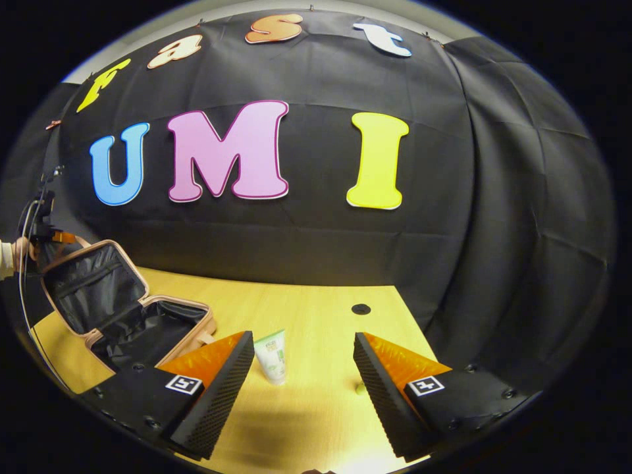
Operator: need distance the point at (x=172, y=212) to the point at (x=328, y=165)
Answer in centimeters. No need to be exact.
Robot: Somewhere around 49cm.
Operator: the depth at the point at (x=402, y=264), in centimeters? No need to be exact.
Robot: About 64cm from the camera.
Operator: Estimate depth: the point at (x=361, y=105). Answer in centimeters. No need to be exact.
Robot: The camera is 46cm from the point at (x=361, y=105).
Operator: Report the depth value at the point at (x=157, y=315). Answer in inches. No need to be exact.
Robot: About 17in from the camera.
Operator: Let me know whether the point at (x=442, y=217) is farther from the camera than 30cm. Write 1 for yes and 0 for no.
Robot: 1
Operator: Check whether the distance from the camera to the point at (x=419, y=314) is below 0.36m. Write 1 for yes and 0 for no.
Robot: 0
